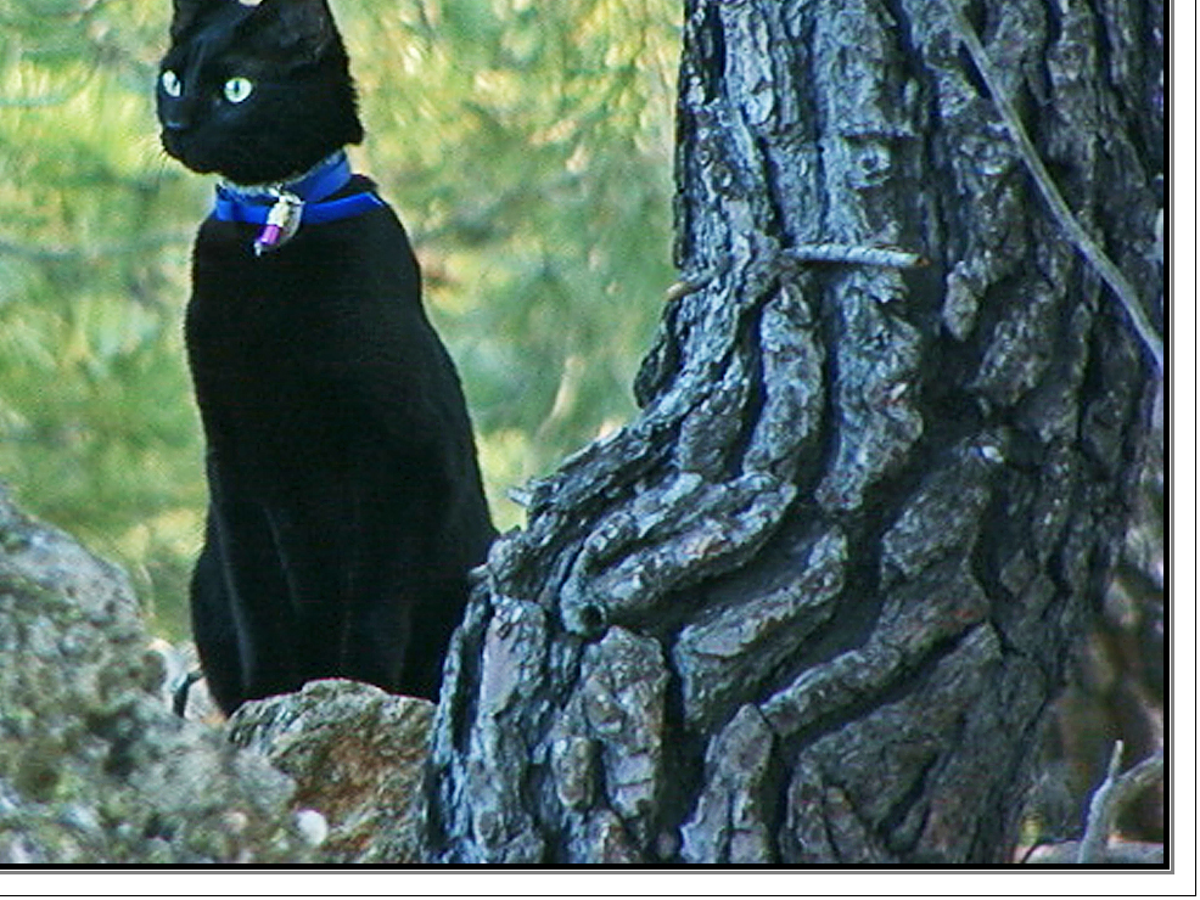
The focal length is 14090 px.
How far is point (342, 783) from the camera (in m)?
7.61
